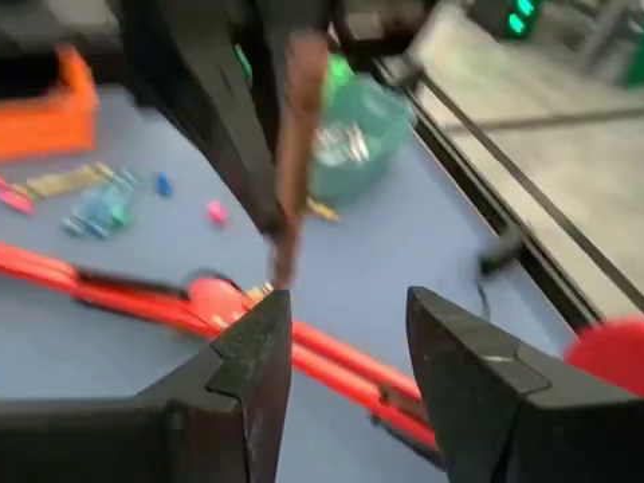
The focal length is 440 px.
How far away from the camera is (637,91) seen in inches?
109.15

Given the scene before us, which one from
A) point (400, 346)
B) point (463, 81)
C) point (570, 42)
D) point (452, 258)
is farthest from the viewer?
point (570, 42)

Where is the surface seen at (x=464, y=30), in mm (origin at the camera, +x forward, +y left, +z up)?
(3002, -971, 1441)

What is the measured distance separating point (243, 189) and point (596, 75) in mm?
3395

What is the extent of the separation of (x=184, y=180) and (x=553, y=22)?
374.2 cm

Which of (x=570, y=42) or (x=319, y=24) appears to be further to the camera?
(x=570, y=42)

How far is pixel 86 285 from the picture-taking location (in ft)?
0.98

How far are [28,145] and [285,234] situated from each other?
1.332ft

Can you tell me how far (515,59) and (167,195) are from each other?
116.79 inches

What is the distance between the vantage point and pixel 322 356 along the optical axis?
295 mm

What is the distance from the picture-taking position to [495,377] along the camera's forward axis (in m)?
0.07

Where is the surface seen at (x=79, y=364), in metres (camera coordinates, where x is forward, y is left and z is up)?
(0.294, 0.167, -0.085)

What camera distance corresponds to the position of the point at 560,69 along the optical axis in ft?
9.27

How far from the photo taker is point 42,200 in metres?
0.38

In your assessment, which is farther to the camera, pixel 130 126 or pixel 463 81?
pixel 463 81

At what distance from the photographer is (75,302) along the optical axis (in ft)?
1.06

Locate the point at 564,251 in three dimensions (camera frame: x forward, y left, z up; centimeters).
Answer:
(166.2, -89.9, -3.7)

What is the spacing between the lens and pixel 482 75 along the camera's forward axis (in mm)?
2575

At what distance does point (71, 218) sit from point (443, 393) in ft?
1.24

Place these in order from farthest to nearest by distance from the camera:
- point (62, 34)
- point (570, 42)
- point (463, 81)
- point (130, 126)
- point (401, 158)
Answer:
point (570, 42), point (463, 81), point (401, 158), point (130, 126), point (62, 34)

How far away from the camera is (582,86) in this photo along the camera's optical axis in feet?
8.83

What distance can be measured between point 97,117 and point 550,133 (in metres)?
2.30

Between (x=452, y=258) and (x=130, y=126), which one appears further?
(x=130, y=126)
